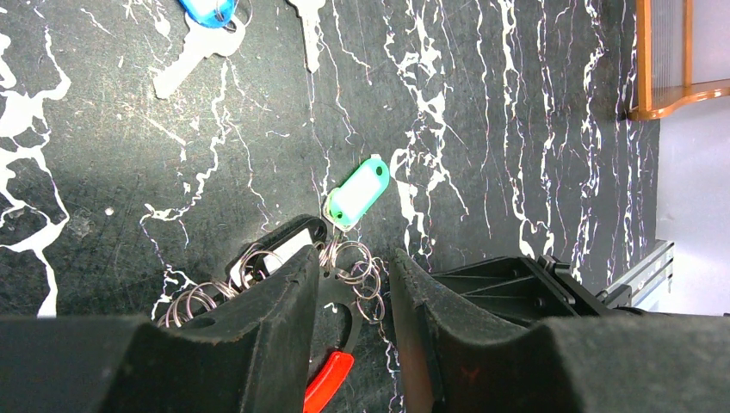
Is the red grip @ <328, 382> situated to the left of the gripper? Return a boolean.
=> True
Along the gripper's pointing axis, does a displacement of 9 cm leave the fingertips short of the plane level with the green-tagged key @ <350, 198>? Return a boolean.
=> False
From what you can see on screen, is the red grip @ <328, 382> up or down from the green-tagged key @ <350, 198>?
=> Down.
